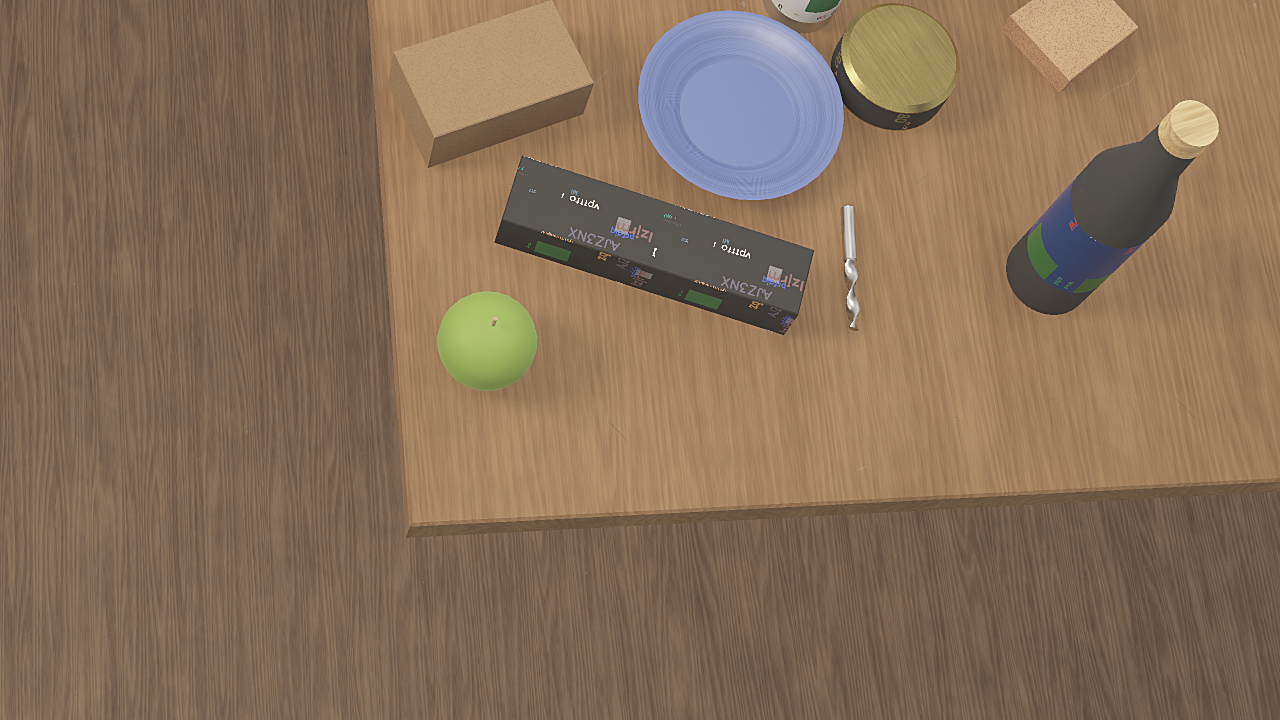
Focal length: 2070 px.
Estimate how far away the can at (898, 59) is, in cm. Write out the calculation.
Actual size: about 8.8 cm
Endpoints: (860, 118), (928, 15)
Size in the image = sqrt((928 - 860)^2 + (118 - 15)^2) = 123 px
Distance = focal length * actual size / size in the image = 2070 * 8.8 / 123 = 148.1 cm
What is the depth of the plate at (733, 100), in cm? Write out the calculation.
Actual size: about 14.2 cm
Endpoints: (650, 52), (831, 158)
Size in the image = sqrt((831 - 650)^2 + (158 - 52)^2) = 210 px
Distance = focal length * actual size / size in the image = 2070 * 14.2 / 210 = 140.0 cm
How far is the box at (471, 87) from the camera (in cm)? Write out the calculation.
Actual size: about 12.2 cm
Endpoints: (402, 112), (578, 51)
Size in the image = sqrt((578 - 402)^2 + (112 - 51)^2) = 186 px
Distance = focal length * actual size / size in the image = 2070 * 12.2 / 186 = 135.8 cm
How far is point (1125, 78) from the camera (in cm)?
149.2
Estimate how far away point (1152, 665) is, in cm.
232.1
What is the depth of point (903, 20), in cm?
143.1
